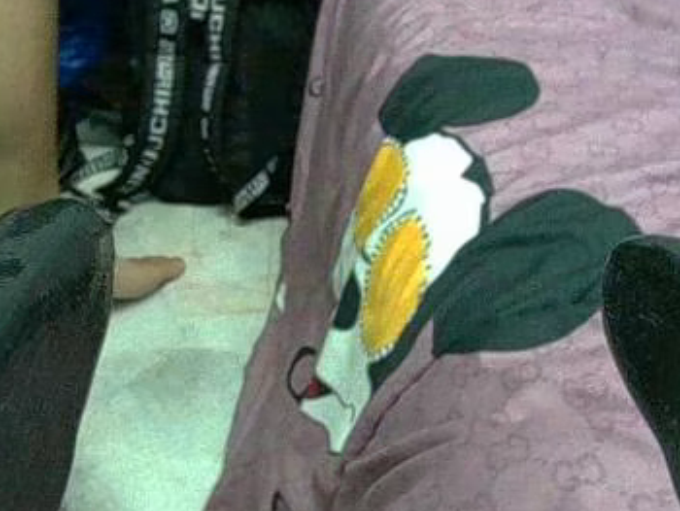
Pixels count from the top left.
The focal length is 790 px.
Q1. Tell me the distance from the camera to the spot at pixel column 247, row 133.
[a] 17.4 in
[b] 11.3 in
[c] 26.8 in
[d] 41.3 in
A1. d

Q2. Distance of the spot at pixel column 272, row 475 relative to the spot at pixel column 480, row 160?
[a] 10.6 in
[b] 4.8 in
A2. a

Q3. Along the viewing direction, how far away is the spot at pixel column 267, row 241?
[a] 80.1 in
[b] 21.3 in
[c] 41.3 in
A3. c

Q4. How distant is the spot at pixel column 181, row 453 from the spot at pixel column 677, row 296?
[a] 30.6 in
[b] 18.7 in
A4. a

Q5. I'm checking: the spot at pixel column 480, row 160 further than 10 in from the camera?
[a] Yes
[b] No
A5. a

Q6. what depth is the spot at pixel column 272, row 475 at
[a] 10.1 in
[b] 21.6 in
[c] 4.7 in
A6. b

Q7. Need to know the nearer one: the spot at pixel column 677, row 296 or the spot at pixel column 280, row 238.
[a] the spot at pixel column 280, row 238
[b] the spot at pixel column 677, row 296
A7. b

